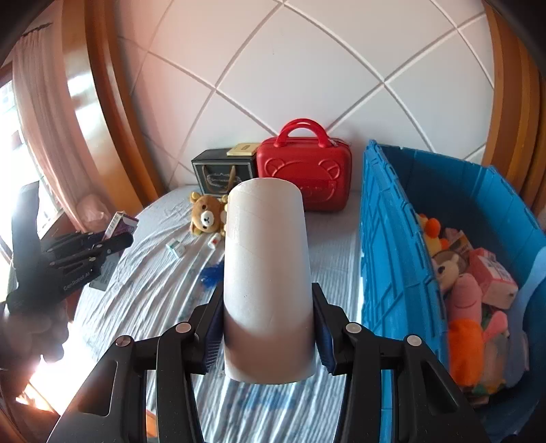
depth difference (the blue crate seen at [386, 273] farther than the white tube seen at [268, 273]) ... 151 mm.
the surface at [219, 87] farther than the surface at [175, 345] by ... 566 mm.
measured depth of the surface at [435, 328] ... 120 mm.
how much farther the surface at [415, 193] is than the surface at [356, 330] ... 367 mm.
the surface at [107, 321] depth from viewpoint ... 468 mm.
